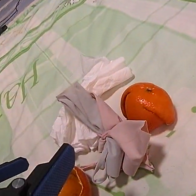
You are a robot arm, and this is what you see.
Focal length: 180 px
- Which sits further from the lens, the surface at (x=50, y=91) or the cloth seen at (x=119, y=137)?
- The surface at (x=50, y=91).
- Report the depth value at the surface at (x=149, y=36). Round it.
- Approximately 11 inches.
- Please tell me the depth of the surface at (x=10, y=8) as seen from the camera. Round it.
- Close to 42 inches.
